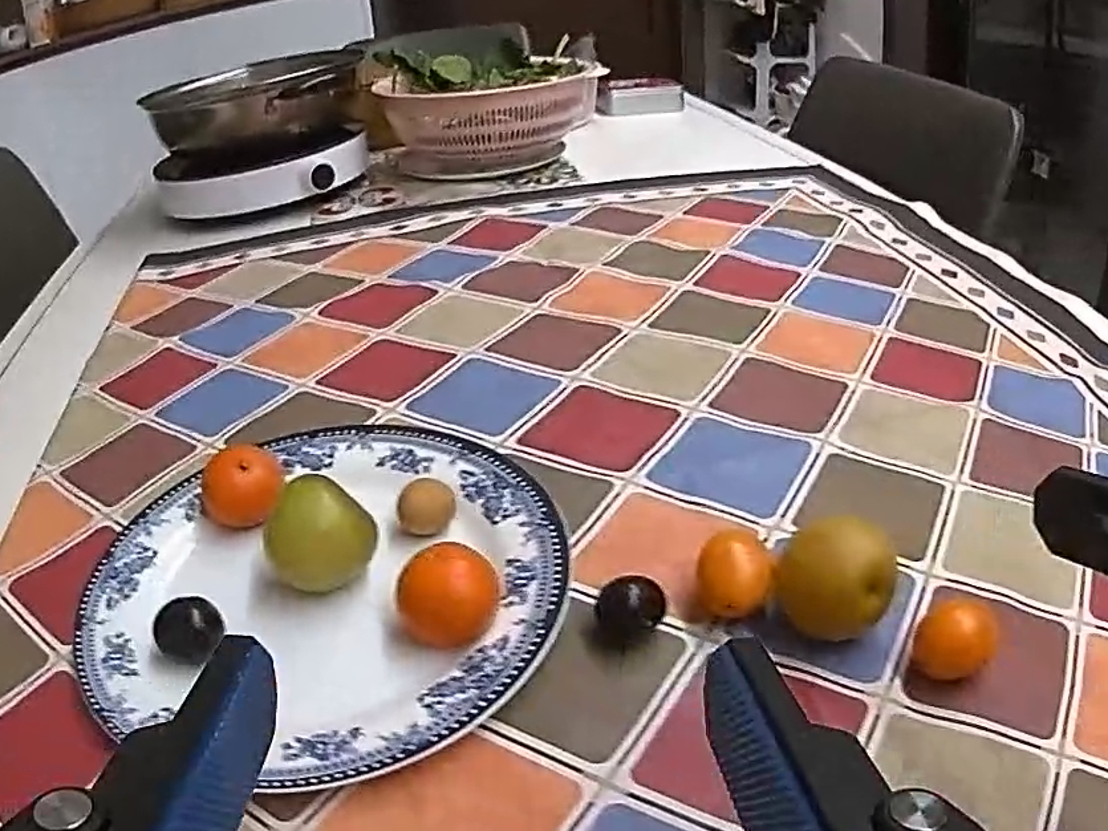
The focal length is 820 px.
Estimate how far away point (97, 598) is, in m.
0.337
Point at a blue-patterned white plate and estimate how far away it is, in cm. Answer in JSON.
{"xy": [354, 710], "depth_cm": 28.6}
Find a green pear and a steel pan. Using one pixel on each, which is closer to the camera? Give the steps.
Green pear: at (317, 534), depth: about 32.9 cm
Steel pan: at (255, 113), depth: about 76.6 cm
Compare the depths: 32.9 < 76.6
Closer to the camera: green pear
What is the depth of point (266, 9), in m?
1.721
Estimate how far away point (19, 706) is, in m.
0.299
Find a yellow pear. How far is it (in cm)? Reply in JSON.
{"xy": [835, 578], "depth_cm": 27.4}
